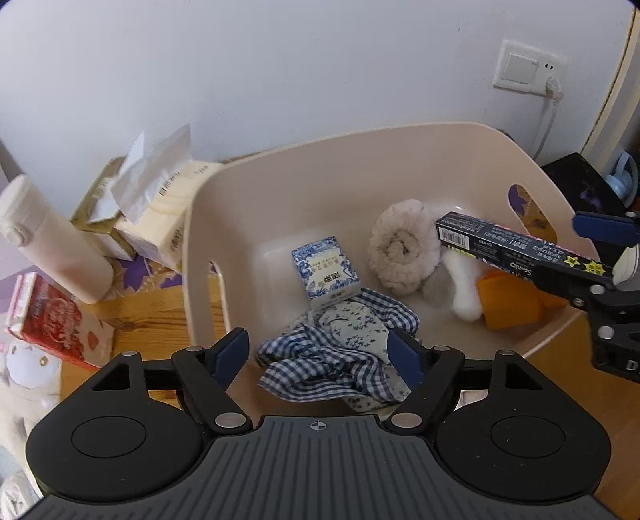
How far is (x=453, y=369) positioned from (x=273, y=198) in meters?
0.216

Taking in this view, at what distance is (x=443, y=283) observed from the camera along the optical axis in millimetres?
258

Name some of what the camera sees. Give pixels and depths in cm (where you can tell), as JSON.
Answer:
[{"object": "white thermos", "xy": [52, 248]}, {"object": "blue-and-white patterned box", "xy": [326, 272], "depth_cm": 27.0}, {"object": "fluffy beige scrunchie", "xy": [402, 252], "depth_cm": 26.1}, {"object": "red carton", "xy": [52, 320]}, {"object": "plug", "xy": [553, 87]}, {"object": "wooden desk", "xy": [136, 312], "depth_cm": 28.8}]

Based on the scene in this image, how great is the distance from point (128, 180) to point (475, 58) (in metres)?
0.441

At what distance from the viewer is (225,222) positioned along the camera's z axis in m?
0.246

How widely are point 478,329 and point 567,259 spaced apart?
0.384 feet

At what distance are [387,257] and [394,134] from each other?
10.7cm

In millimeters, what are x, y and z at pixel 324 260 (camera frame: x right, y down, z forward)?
(2, -7, 278)

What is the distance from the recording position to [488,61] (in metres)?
0.284

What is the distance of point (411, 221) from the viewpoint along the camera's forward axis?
0.250 metres

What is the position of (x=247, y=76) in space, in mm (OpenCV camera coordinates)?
(-94, -244, 313)

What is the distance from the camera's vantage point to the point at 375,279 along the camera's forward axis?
0.279 metres

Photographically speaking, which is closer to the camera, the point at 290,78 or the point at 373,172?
the point at 373,172

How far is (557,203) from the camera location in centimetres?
20.0

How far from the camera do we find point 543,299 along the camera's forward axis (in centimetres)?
19.0

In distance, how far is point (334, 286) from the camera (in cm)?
26.0

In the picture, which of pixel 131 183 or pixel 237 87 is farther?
pixel 237 87
